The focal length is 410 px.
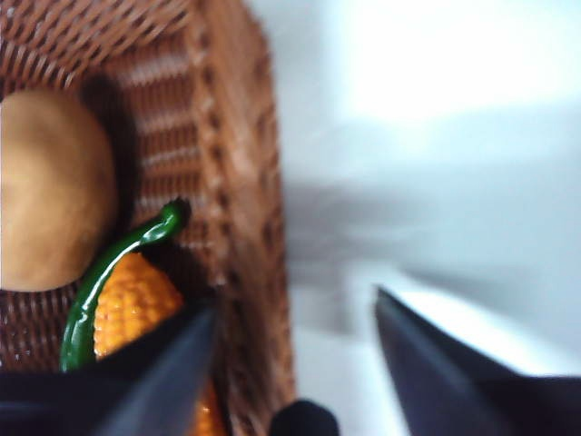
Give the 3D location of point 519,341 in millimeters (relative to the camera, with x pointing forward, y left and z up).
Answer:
(138, -74, -42)

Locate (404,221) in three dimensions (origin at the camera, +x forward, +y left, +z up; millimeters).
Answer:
(153, -40, -2)

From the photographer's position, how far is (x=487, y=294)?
0.14 m

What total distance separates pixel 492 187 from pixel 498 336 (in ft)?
0.17

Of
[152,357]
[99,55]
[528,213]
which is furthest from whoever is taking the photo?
[99,55]

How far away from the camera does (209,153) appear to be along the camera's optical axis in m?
0.11

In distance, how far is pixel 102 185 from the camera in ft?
0.58

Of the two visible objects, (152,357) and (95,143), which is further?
(95,143)

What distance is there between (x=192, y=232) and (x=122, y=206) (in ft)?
0.15

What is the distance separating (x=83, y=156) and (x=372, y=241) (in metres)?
0.12

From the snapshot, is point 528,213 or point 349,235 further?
point 349,235

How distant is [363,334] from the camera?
166 mm

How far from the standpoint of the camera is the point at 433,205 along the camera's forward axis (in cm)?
14.7

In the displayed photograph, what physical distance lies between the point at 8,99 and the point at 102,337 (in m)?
0.10

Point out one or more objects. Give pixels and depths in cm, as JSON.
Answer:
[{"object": "basket", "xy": [231, 136], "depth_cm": 10.8}, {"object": "thin green cucumber", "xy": [116, 256], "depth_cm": 18.1}, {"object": "potato", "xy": [50, 191], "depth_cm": 16.1}, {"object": "bumpy corn", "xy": [137, 310], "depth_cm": 15.9}]

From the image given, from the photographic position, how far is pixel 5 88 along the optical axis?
0.21 m

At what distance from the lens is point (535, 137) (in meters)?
0.13

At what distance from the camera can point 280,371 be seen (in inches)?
6.40
